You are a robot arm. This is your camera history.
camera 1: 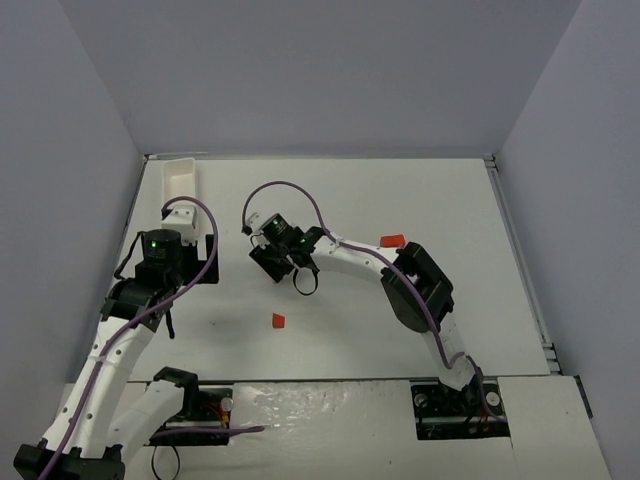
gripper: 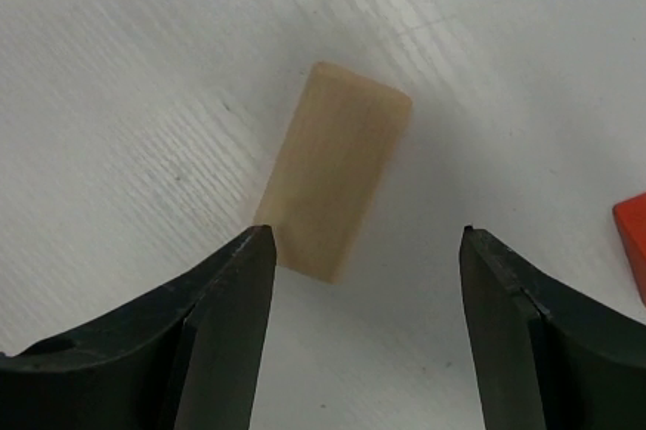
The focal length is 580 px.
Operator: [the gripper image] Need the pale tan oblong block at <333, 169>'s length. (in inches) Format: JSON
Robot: {"answer_in": 2.5}
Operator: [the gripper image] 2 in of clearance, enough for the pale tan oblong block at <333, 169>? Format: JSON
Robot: {"answer": true}
